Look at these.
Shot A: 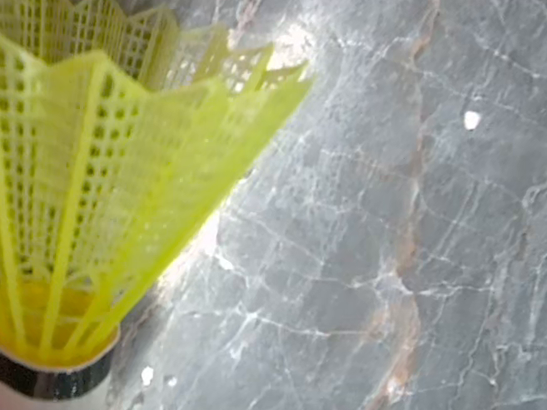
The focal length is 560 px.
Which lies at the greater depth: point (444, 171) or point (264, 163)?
Point (444, 171)
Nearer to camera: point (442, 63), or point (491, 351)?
Point (442, 63)
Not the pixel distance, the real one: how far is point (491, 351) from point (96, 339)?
4.8 inches
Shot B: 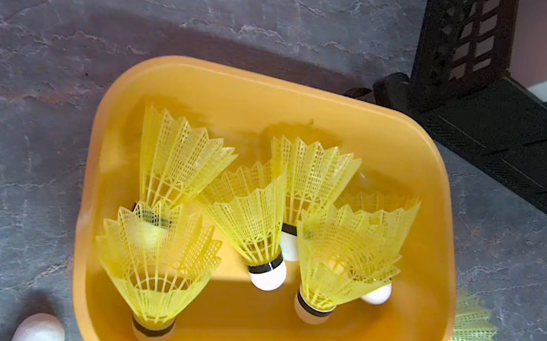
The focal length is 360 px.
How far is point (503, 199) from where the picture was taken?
16.9 inches
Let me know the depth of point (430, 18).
16.1 inches
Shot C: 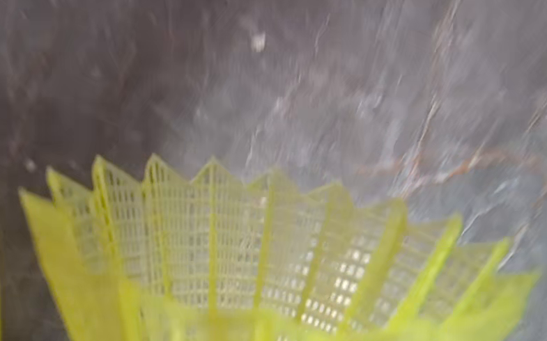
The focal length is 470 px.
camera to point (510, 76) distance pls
9.2 inches
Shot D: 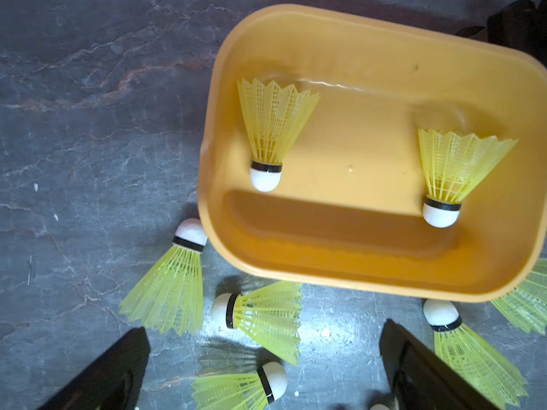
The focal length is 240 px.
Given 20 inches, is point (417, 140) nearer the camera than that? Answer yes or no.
Yes
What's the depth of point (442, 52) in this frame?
6.8 inches
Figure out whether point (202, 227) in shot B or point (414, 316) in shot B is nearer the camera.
Point (202, 227) in shot B
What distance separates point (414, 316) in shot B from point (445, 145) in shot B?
7.0 inches
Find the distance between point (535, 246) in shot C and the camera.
8.8 inches
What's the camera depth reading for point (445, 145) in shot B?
15.5 inches
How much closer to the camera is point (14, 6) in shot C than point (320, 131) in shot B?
4.5 inches
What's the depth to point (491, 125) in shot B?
13.9 inches
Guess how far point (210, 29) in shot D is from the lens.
8.2 inches
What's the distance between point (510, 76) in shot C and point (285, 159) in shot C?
4.5 inches
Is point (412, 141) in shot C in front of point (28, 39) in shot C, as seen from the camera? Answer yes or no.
No
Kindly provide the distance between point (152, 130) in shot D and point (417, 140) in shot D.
9.5 inches
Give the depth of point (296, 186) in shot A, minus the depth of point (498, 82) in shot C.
-3.6 inches
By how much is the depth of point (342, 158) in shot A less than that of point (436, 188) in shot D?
2.6 inches
